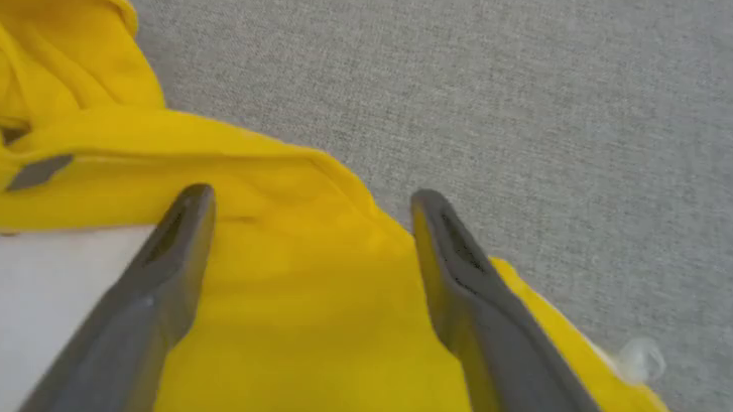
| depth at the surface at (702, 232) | 15.0 cm |
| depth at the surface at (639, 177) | 15.3 cm |
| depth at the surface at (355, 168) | 14.1 cm |
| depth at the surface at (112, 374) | 6.6 cm |
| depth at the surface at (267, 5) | 15.7 cm |
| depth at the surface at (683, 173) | 15.6 cm |
